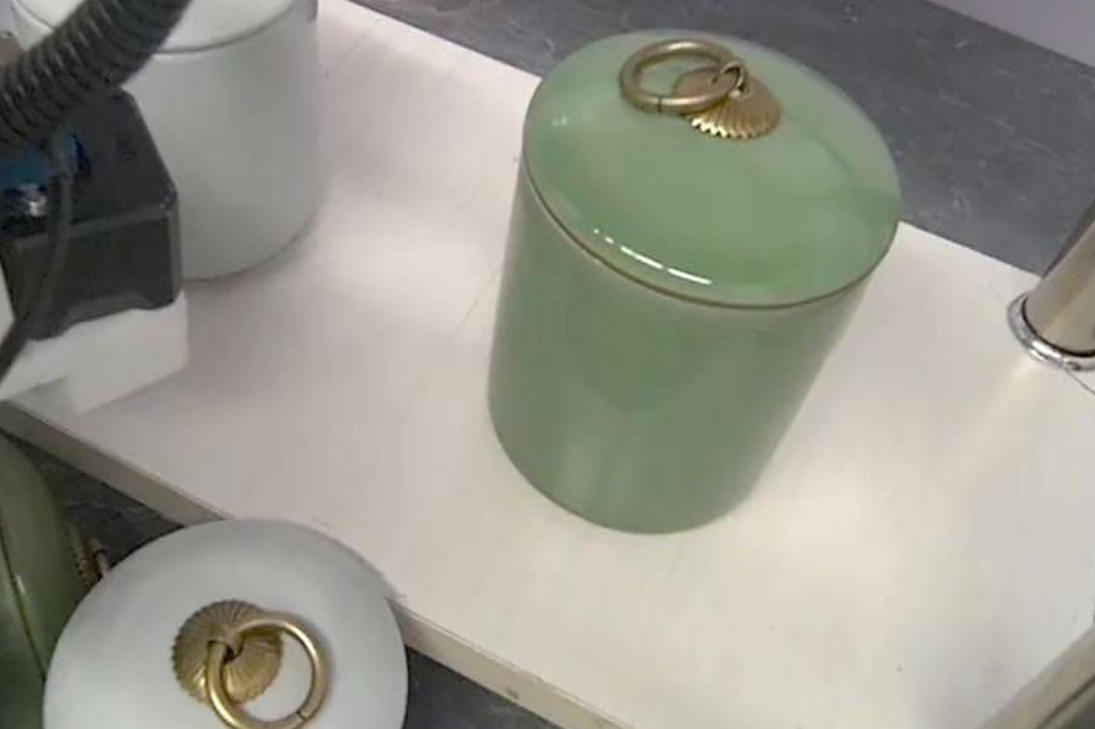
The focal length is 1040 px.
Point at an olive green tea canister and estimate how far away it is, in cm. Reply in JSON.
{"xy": [706, 197], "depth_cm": 20.5}
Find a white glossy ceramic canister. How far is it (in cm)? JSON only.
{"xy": [221, 708], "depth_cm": 20.2}
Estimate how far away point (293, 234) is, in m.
0.31
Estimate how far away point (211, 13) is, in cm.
24.2
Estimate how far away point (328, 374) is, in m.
0.29
